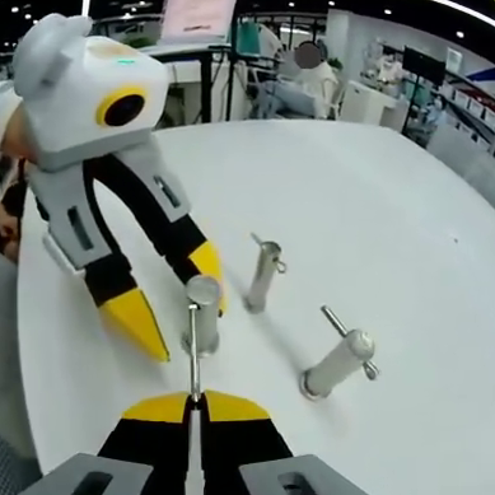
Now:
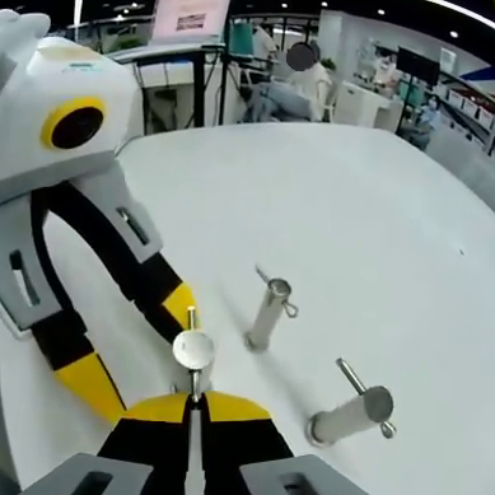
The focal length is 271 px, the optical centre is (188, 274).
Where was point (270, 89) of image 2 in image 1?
[276, 88]
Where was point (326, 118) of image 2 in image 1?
[331, 117]
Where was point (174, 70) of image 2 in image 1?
[182, 69]
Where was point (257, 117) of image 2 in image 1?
[263, 115]
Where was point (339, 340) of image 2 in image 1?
[330, 307]
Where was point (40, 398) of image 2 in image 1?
[58, 354]
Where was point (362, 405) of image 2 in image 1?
[345, 347]
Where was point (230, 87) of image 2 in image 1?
[237, 85]
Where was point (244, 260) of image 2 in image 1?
[245, 237]
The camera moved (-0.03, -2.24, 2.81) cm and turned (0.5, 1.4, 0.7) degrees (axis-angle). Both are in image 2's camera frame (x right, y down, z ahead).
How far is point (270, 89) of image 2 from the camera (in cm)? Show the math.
Same point in image 1: (276, 88)
Lens distortion: too large to triangulate
Estimated depth ≈ 164.5 cm
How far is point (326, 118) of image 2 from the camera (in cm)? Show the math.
Same point in image 1: (331, 117)
Lens distortion: too large to triangulate
Estimated depth ≈ 171.5 cm
